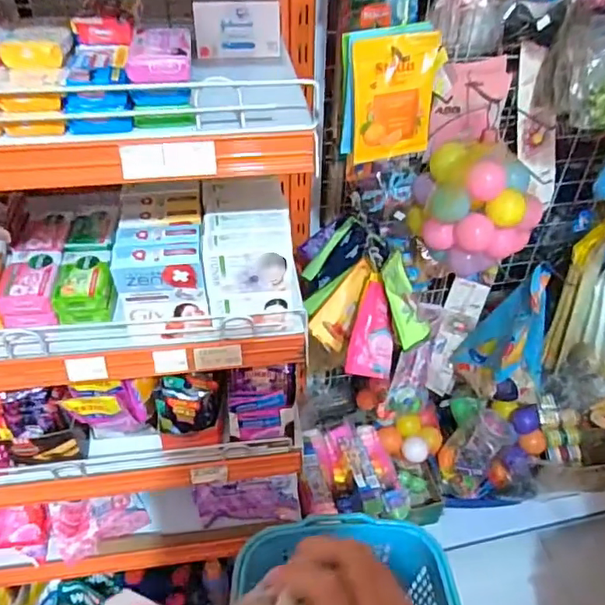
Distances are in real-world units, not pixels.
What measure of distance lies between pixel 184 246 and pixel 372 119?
25.7 centimetres

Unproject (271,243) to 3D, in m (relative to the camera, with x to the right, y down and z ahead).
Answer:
(-0.032, -0.061, 0.569)

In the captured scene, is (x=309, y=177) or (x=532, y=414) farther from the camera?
(x=532, y=414)

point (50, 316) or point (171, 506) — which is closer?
point (50, 316)

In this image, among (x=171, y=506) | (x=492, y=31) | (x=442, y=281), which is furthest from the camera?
(x=442, y=281)

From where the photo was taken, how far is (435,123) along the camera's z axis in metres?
0.881

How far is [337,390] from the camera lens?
1292 mm

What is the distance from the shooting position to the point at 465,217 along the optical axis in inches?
33.49

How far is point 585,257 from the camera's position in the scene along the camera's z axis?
3.346ft

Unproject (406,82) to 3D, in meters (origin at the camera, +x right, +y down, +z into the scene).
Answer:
(0.114, -0.243, 0.600)

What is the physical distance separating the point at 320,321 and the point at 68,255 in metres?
0.351

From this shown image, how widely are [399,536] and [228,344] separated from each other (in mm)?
386

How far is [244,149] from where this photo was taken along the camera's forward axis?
0.475 metres

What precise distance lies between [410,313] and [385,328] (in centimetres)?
4.7

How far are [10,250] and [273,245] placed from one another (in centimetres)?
33.3

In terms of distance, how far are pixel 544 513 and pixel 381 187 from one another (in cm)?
92.6

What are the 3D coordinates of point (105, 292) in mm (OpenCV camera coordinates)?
(-225, -12, 620)

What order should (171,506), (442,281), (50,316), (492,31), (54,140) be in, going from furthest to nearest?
(442,281) > (171,506) > (492,31) > (50,316) > (54,140)

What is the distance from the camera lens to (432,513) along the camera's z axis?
1.253 meters

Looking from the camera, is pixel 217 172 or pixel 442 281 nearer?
pixel 217 172

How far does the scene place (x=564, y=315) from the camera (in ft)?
3.660

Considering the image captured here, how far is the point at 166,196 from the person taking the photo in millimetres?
639

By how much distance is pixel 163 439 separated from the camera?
760mm
